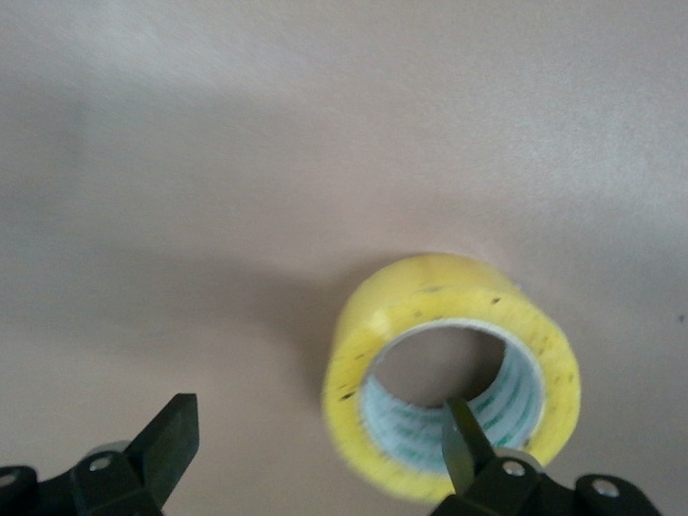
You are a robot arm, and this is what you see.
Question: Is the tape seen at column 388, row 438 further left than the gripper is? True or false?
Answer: False.

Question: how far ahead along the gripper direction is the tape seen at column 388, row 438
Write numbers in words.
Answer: Three centimetres.

